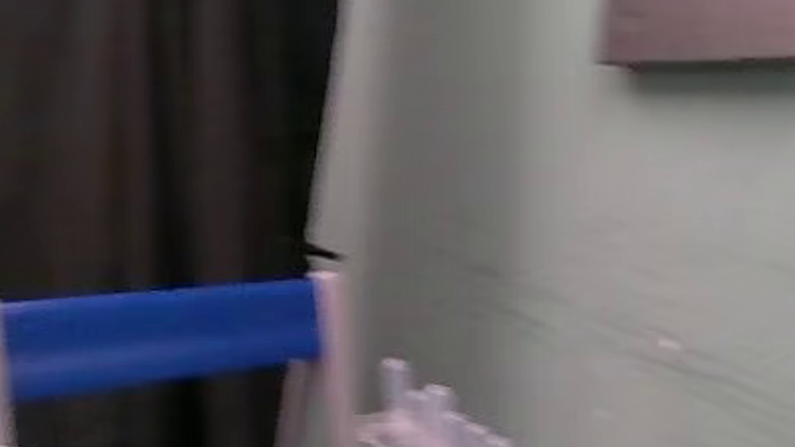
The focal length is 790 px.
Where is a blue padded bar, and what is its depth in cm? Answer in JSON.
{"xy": [89, 343], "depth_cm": 61.2}
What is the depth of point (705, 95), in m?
0.770
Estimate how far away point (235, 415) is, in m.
1.040
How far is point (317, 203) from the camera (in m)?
1.448
